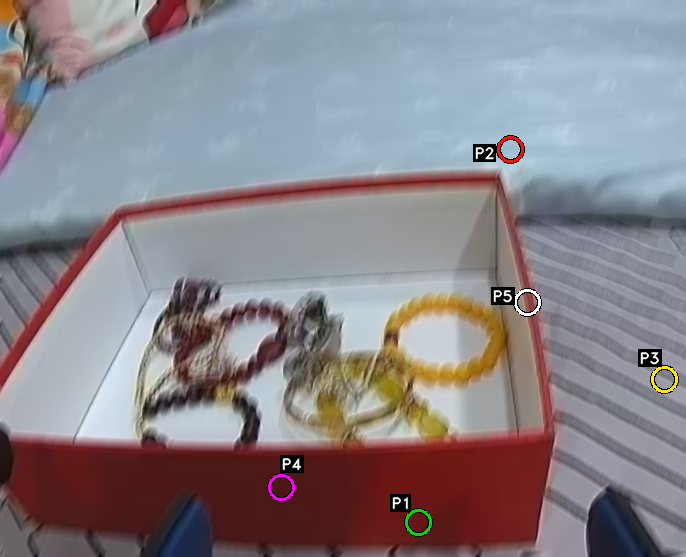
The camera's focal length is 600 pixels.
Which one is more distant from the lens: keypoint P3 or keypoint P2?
keypoint P2

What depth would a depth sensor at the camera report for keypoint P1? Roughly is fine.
20cm

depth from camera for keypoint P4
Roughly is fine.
19cm

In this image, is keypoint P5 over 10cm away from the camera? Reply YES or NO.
YES

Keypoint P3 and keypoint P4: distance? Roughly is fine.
19cm

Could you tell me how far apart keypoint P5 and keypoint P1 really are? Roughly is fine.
9cm

